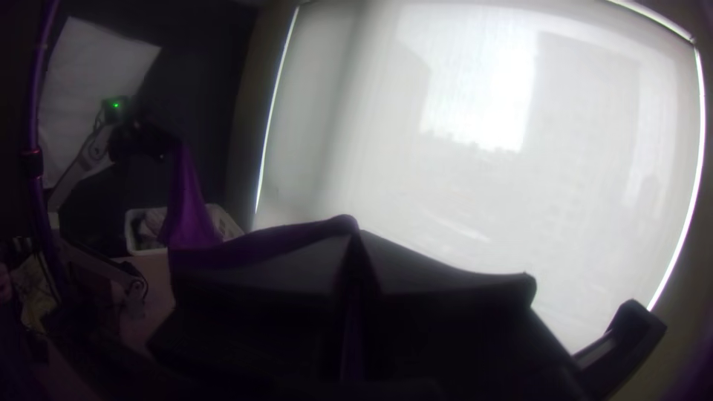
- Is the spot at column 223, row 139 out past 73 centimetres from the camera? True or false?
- true
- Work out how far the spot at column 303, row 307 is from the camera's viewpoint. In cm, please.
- about 3.6 centimetres
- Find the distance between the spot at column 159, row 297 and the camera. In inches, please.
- about 20.8 inches
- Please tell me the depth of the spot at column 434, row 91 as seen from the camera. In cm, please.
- about 76.6 centimetres
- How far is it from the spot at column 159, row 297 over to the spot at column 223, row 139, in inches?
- about 54.7 inches
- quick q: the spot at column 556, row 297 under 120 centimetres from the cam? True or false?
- true
